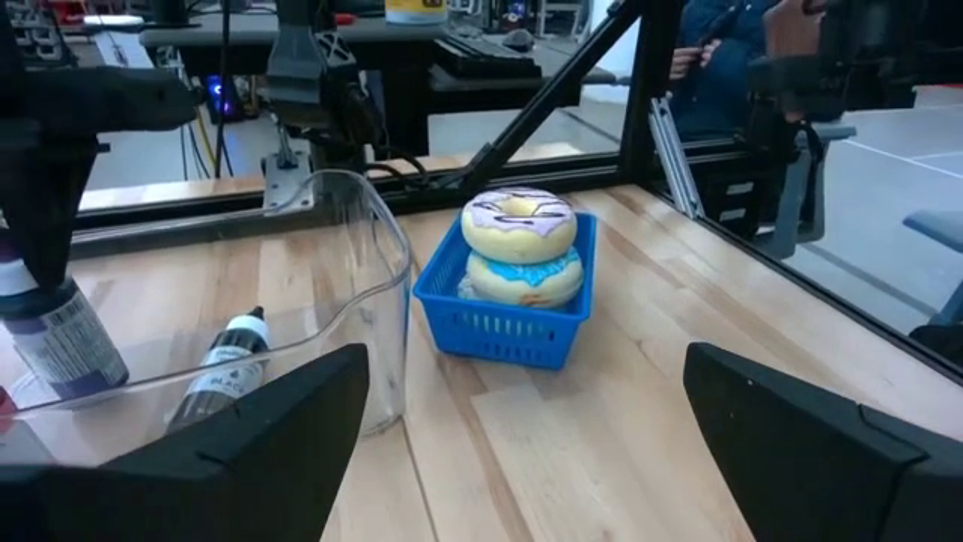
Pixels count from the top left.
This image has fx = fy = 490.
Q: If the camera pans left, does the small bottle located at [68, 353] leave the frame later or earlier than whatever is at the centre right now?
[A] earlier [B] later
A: [B] later
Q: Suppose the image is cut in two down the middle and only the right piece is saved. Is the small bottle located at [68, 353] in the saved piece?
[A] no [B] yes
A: [A] no
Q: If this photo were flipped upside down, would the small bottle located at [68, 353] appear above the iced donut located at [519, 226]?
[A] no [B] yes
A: [B] yes
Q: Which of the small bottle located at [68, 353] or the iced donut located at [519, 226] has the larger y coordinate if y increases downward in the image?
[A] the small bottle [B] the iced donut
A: [A] the small bottle
